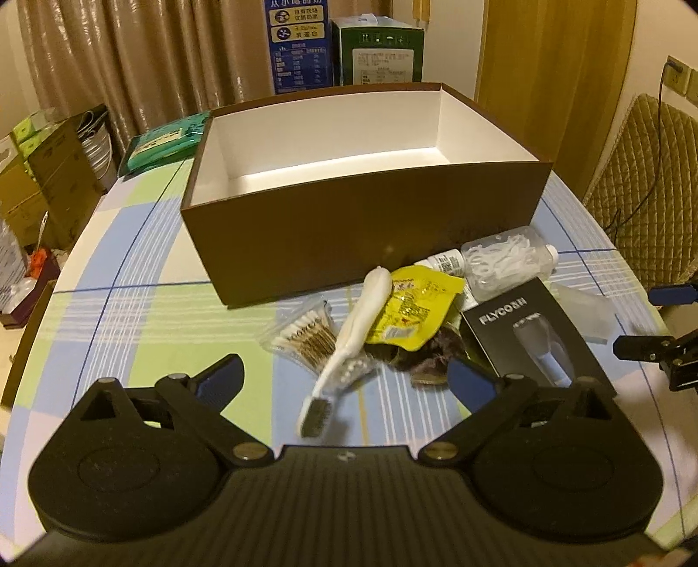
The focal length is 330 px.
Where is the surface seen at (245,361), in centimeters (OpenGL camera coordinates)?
(-8.3, -6.8, -25.2)

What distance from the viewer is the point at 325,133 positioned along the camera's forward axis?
1.404 feet

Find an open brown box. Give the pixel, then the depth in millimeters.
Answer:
(362, 227), 264 millimeters

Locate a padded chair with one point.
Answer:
(646,196)

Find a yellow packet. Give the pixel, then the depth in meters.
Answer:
(415, 310), 0.246 meters

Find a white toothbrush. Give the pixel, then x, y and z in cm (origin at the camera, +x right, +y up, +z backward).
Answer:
[349,345], at (0.2, -4.6, -22.5)

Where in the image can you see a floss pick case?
(502, 257)

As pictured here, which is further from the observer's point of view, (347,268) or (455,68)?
(455,68)

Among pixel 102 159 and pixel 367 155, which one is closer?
pixel 367 155

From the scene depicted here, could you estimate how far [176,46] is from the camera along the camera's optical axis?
0.895 meters

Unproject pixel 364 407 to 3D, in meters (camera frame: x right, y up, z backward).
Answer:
(0.013, -0.094, -0.225)

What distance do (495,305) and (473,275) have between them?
0.173ft

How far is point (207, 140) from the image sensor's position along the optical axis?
0.309 m

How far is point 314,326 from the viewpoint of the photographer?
10.25 inches

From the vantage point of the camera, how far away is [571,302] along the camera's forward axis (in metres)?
0.267

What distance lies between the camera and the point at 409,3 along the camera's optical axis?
0.695 m

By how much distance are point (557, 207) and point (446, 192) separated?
249 mm

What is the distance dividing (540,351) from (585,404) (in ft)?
0.469

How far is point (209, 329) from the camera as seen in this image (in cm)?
27.3

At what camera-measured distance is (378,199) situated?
0.813 feet

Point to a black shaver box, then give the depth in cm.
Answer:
(532, 336), 20.7 cm

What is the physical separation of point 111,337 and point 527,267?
0.413m

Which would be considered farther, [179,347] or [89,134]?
[89,134]
